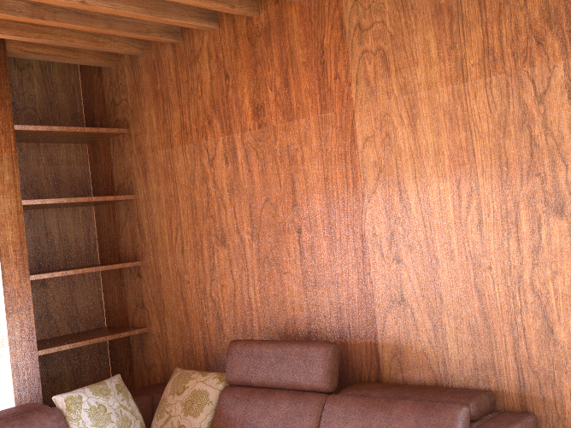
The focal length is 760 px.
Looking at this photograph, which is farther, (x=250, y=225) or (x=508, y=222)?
(x=250, y=225)

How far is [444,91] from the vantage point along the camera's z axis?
3.00 metres

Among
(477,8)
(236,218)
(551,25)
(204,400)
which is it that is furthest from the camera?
(236,218)

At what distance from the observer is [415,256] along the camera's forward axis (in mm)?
3134

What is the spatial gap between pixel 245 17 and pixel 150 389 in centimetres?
201

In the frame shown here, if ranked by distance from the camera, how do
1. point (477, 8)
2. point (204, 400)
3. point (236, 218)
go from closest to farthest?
1. point (477, 8)
2. point (204, 400)
3. point (236, 218)

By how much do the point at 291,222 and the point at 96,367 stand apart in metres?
1.74

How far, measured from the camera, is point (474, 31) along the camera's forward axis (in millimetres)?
2900

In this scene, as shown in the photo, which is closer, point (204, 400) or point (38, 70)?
point (204, 400)

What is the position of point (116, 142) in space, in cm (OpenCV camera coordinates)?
(-98, -42, 444)

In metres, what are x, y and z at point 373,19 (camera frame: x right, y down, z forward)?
(0.37, -0.82, 3.20)

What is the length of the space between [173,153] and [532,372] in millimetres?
2206

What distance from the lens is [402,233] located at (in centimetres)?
317

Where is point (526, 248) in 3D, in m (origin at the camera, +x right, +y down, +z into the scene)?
(0.90, 0.13, 2.81)

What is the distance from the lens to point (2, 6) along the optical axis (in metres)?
3.27

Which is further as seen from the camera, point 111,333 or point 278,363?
point 111,333

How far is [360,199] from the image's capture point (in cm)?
331

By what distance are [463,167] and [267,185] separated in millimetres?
1054

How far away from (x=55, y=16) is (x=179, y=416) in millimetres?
1922

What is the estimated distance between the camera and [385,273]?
3.24m

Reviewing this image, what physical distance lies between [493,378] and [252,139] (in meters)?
1.60

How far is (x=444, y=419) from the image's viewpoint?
8.97ft

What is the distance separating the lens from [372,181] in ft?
10.7
